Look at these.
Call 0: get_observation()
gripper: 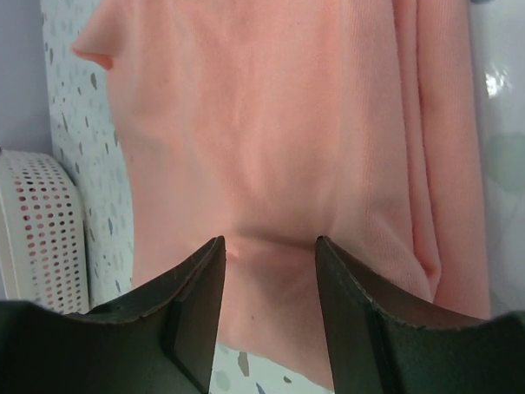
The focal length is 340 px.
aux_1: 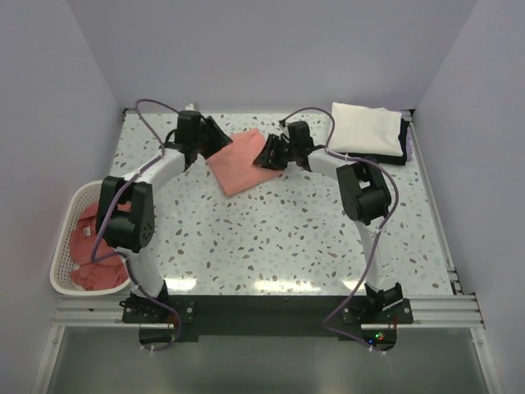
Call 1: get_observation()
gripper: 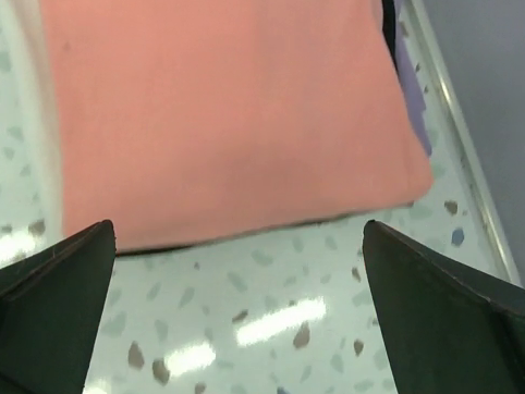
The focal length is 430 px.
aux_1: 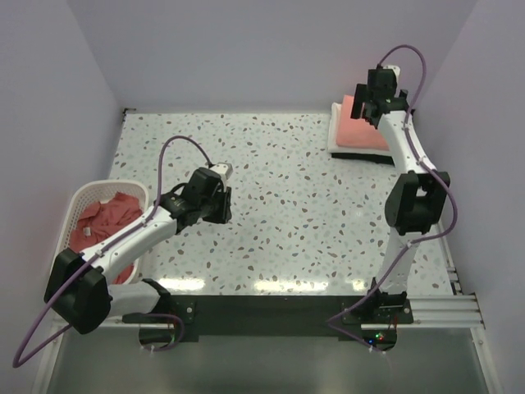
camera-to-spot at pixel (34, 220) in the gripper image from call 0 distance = 40.8 centimetres.
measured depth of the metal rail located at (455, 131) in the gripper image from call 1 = 39.7 centimetres.
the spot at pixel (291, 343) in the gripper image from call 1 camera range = 35.7 centimetres.
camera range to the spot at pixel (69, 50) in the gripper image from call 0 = 40.7 centimetres.
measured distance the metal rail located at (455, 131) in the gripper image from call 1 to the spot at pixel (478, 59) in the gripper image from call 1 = 6.5 centimetres.
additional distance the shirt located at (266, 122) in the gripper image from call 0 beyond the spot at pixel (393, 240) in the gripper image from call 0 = 4.2 centimetres.
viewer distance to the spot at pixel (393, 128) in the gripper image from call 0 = 10.5 centimetres.
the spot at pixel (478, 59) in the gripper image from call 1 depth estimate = 37.3 centimetres.
